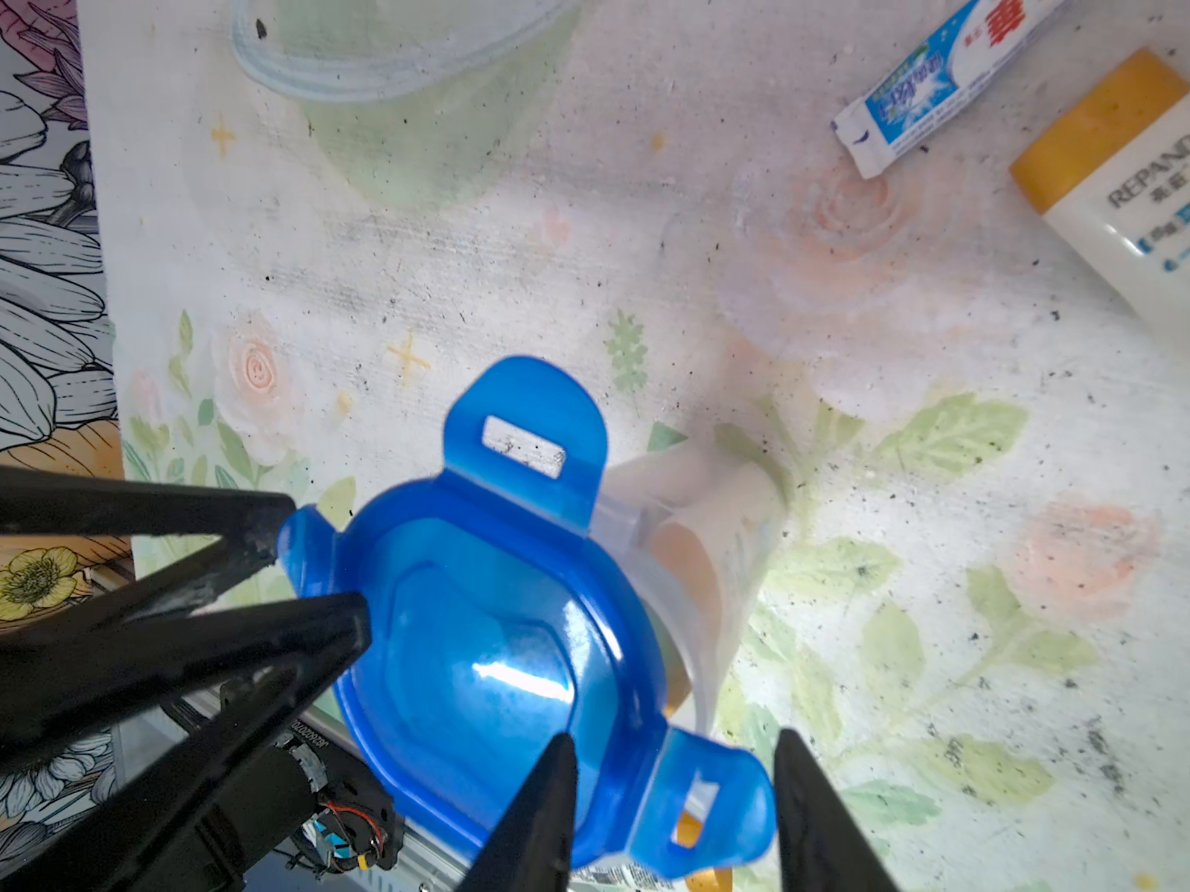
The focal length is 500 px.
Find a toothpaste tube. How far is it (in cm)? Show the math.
Location: (936, 85)
Endpoints: (923, 42), (973, 99)
Span in the image = √((973 - 923)² + (99 - 42)²) = 76 px
Real span ≈ 2.5 cm
Distance = focal length · real span / span in the image = 500 · 2.5 / 76 = 16.4 cm
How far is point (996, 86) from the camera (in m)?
0.175
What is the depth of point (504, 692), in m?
0.107
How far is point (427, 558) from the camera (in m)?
0.107
